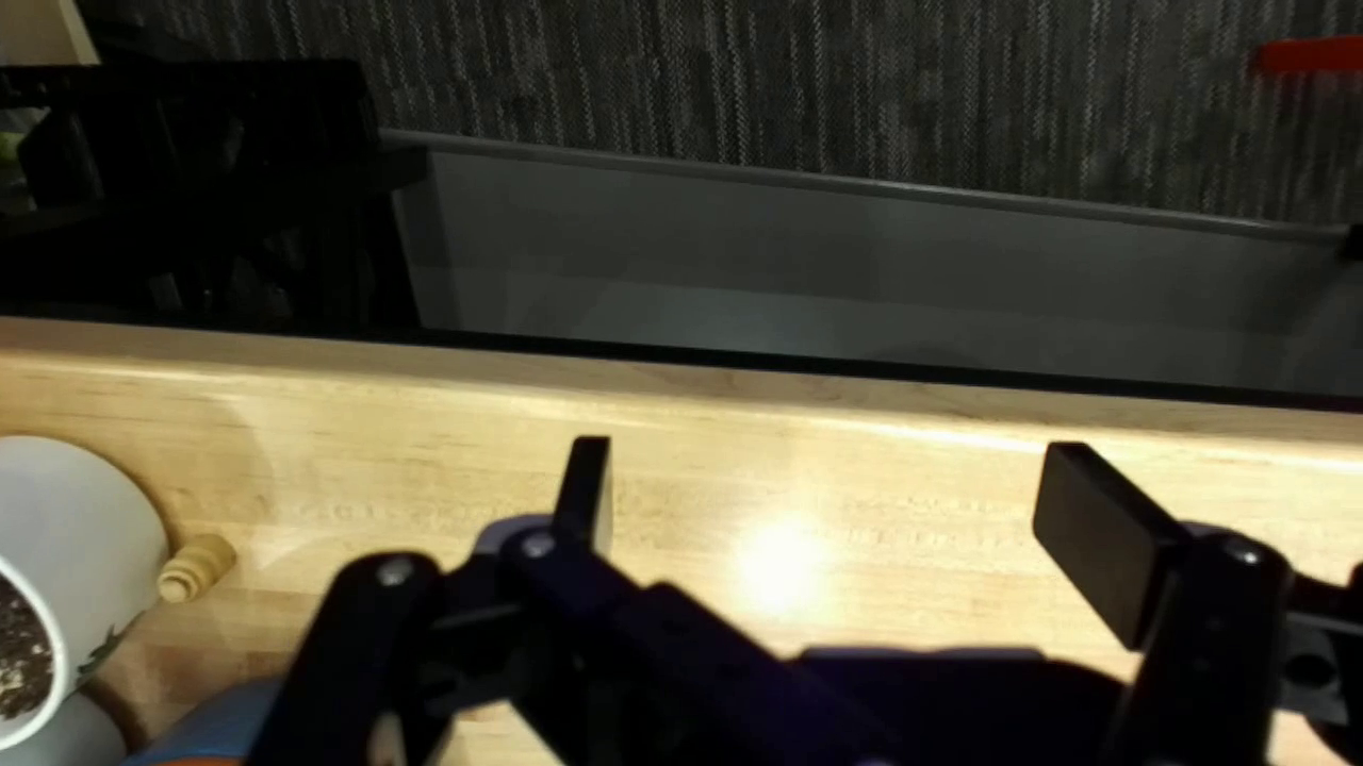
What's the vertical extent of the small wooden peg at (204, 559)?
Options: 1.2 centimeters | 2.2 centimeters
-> 2.2 centimeters
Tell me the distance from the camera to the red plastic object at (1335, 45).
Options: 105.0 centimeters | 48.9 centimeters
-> 105.0 centimeters
